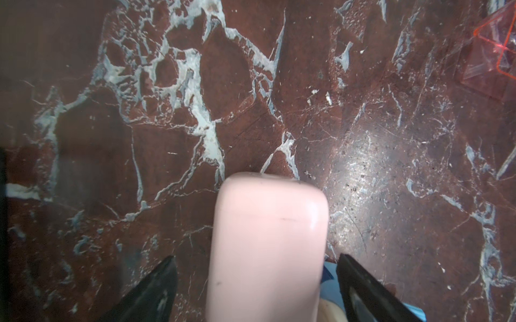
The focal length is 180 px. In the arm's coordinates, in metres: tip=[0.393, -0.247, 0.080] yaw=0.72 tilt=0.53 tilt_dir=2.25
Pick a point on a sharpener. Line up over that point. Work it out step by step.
Sharpener: pixel (268, 245)
Going straight down, the gripper lands at: (257, 261)
Error right in the image ≈ 0.004 m
Error up in the image ≈ 0.015 m
Image right, in the arm's axes = (cos(yaw), sin(yaw)) = (cos(0.72), sin(0.72)) = (0.752, 0.659)
Image up, in the arm's axes = (-sin(yaw), cos(yaw)) = (-0.659, 0.752)
Move = error right × image right + error up × image up = 0.004 × (0.752, 0.659) + 0.015 × (-0.659, 0.752) = (-0.007, 0.014) m
Target = tip + move = (0.393, -0.247) + (-0.007, 0.014) = (0.386, -0.233) m
Distance to move = √((-0.007)² + 0.014²) = 0.016 m
Lined up before the move (within 0.02 m)? 0.016 < 0.02, so yes
